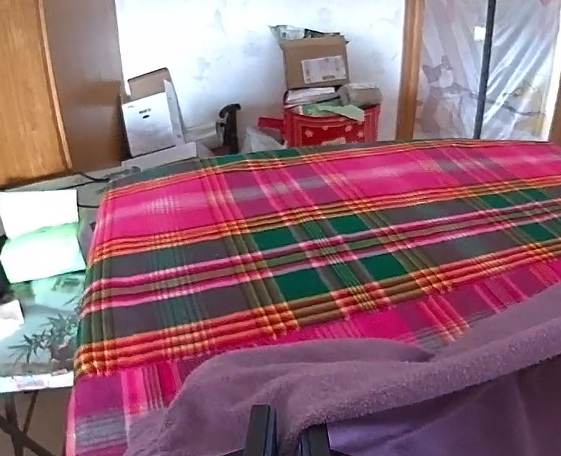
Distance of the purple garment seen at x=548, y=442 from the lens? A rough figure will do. 21 cm.
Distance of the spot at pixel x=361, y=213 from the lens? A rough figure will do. 48 cm.
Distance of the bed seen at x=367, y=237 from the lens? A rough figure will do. 43 cm.
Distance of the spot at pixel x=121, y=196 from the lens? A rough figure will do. 53 cm.
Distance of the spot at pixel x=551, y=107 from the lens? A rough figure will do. 180 cm.
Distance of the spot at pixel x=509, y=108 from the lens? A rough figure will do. 182 cm.
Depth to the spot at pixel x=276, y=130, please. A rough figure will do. 152 cm.
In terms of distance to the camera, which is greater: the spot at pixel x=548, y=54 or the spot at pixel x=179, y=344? The spot at pixel x=548, y=54.
